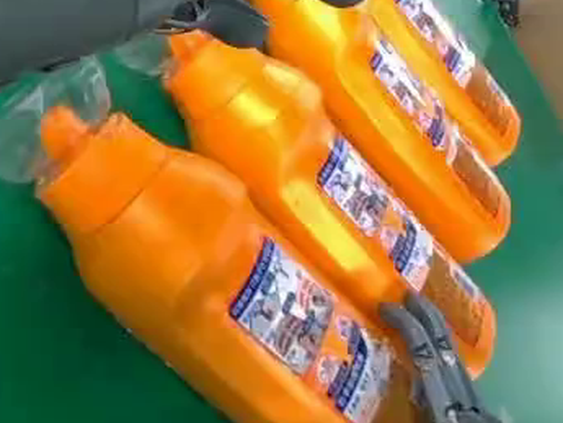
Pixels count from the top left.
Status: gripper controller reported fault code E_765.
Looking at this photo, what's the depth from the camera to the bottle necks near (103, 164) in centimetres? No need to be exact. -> 29
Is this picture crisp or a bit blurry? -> A bit blurry
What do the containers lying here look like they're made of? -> Plastic
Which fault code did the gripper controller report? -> E_765
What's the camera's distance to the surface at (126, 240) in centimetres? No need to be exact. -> 29
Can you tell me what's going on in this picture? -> Several orange plastic bottles with printed labels lie side by side on a green surface, with dark gripper parts reaching in from the edges.
